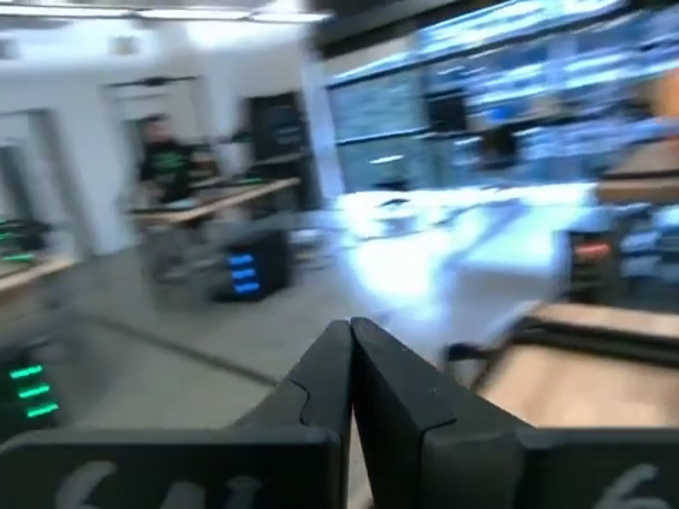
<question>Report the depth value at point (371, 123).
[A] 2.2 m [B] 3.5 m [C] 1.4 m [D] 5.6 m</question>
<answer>[D] 5.6 m</answer>
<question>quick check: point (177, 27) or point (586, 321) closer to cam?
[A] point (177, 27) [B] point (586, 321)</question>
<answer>[B] point (586, 321)</answer>
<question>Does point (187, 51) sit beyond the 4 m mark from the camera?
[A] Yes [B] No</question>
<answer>[A] Yes</answer>
